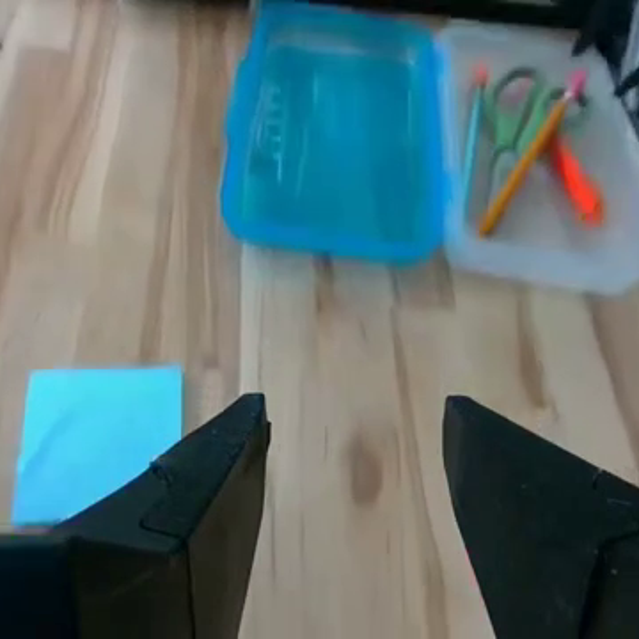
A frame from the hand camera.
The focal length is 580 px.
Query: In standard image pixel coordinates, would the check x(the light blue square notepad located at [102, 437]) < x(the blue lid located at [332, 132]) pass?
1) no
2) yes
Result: 2) yes
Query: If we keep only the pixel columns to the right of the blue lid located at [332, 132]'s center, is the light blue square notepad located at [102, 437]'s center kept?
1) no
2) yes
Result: 1) no
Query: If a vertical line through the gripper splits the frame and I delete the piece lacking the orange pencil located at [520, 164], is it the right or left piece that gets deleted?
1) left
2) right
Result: 1) left
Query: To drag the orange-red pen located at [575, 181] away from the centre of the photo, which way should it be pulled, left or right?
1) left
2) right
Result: 2) right
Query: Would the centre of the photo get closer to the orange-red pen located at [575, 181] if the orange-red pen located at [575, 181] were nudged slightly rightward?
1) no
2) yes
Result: 1) no
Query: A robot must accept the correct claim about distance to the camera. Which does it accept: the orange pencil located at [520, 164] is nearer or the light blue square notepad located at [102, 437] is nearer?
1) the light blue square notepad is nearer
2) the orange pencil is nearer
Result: 1) the light blue square notepad is nearer
